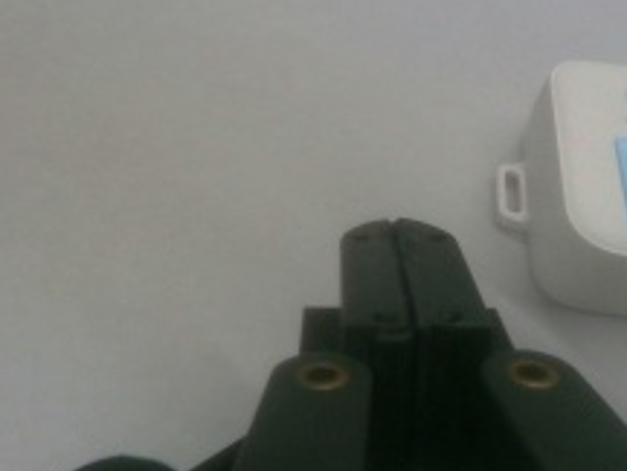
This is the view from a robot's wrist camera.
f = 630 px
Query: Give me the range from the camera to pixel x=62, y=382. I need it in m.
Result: Roughly 0.150 meters.
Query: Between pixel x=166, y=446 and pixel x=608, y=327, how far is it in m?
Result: Roughly 0.117 meters.
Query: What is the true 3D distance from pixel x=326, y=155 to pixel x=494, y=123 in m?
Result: Roughly 0.059 meters.
